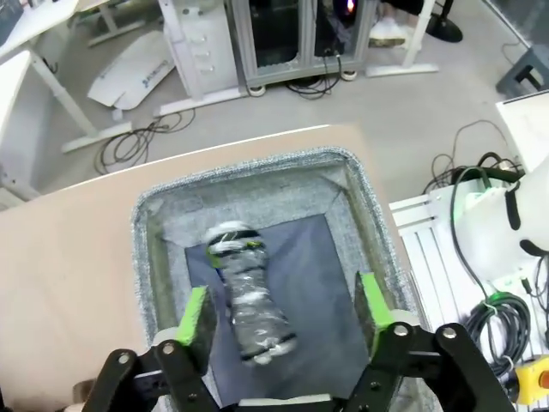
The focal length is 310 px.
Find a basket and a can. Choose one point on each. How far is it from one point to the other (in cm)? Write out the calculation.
Basket: at (258, 172), depth: about 29.1 cm
Can: at (250, 296), depth: about 27.5 cm
Gap in the image plane: about 11.4 cm
Depth gap = 29.1 - 27.5 = 1.6 cm
Straight-line distance = sqrt(gap in the image plane^2 + depth gap^2) = sqrt(11.4^2 + 1.6^2) = 11.5 cm
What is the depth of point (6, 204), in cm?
59.9
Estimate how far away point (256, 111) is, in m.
1.454
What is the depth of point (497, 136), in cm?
137.9
